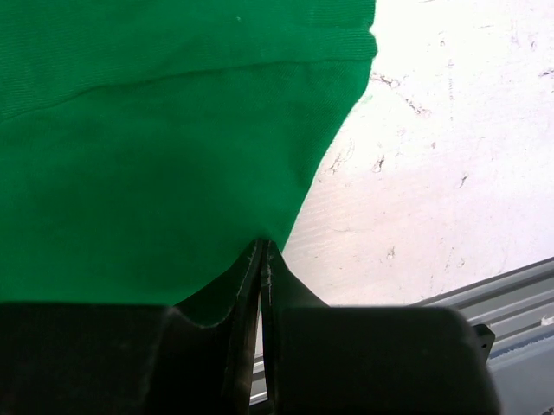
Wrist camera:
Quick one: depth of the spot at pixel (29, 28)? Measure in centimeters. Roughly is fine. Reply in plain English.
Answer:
The camera depth at the spot at pixel (29, 28) is 9 cm.
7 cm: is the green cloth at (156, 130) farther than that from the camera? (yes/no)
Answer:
Yes.
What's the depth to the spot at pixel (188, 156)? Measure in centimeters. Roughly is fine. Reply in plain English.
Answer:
The spot at pixel (188, 156) lies at roughly 12 cm from the camera.
